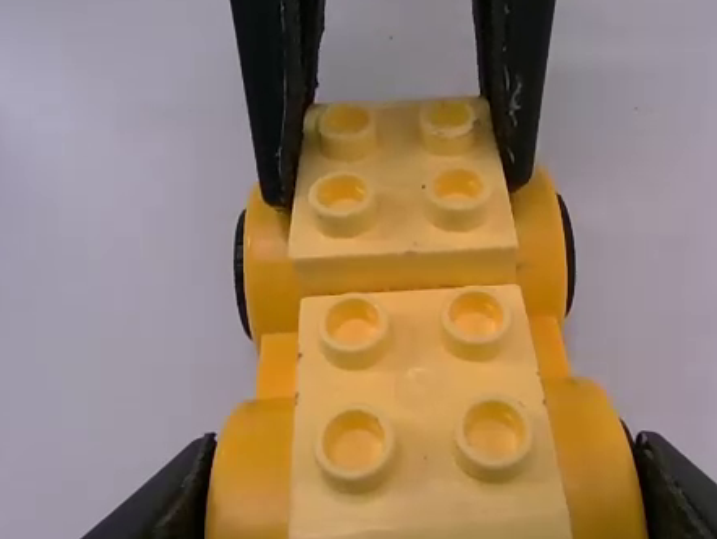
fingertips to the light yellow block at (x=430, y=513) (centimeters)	2.0
